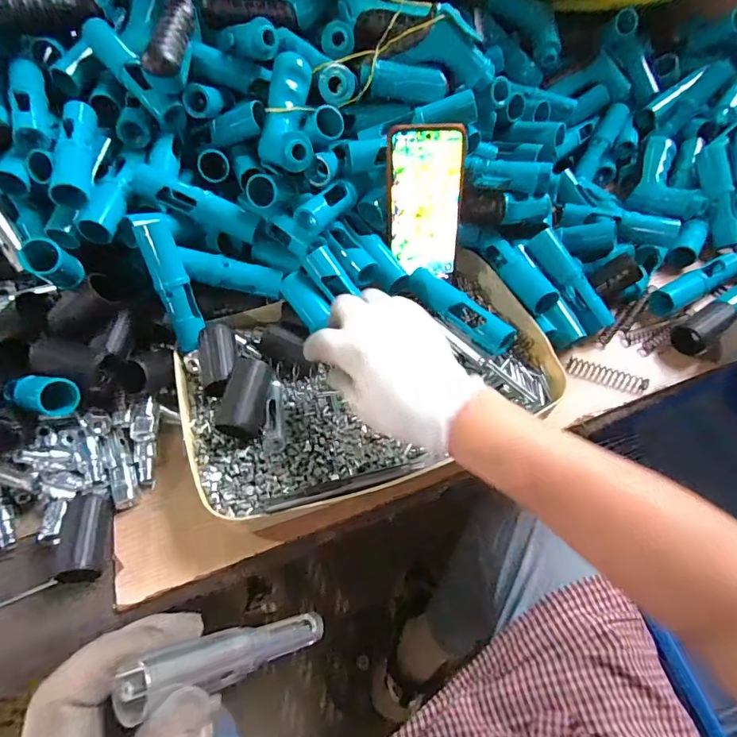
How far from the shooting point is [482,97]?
481 mm

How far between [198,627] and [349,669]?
67.4 centimetres

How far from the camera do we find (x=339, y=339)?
0.309 m

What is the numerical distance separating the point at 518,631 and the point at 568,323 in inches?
12.48

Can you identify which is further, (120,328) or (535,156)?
(535,156)

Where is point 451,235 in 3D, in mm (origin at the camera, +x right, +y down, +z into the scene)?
(88, -141, 472)

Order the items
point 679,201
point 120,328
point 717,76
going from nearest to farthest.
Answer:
point 120,328
point 679,201
point 717,76

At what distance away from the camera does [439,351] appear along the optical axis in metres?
0.326

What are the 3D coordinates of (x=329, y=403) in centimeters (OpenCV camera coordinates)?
(-3.4, 3.1, 40.0)

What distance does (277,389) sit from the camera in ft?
1.311

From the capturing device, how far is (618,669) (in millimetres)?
408

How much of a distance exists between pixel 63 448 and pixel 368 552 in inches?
24.37

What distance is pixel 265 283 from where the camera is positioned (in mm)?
435

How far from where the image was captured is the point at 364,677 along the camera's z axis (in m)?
0.758

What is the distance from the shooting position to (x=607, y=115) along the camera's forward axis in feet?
2.059

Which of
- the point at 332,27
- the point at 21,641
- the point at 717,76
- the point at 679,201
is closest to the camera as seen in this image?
the point at 21,641

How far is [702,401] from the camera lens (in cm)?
68.8

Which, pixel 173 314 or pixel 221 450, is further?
pixel 173 314

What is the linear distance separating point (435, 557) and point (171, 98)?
80.3cm

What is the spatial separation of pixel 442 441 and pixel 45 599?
13.32 inches

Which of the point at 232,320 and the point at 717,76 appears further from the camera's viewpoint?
the point at 717,76

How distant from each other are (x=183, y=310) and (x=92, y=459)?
15.2 cm

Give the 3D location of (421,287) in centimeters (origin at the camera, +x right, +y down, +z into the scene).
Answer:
(5.3, -8.2, 44.7)
